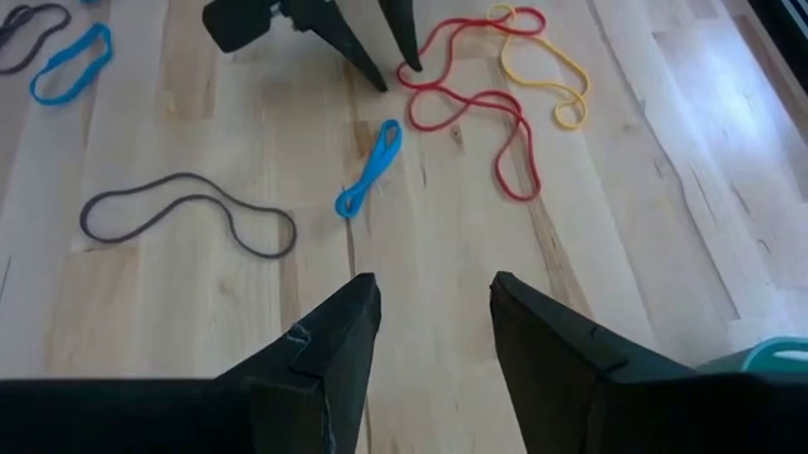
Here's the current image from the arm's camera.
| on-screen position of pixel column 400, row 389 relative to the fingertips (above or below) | below |
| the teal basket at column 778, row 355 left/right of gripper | right |
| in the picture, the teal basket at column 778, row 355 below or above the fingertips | below |
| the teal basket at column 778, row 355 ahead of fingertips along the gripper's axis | 2.8 in |
